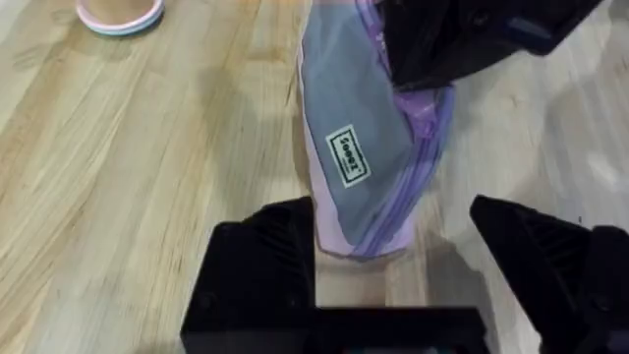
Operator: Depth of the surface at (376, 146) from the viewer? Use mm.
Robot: 226 millimetres
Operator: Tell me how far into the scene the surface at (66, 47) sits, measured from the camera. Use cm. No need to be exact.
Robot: 34 centimetres
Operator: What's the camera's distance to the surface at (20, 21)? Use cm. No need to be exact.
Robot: 35 centimetres
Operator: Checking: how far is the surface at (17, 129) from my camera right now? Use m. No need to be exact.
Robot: 0.30 metres
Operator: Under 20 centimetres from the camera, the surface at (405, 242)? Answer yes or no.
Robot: no
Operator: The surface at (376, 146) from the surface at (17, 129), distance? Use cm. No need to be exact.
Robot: 29 centimetres
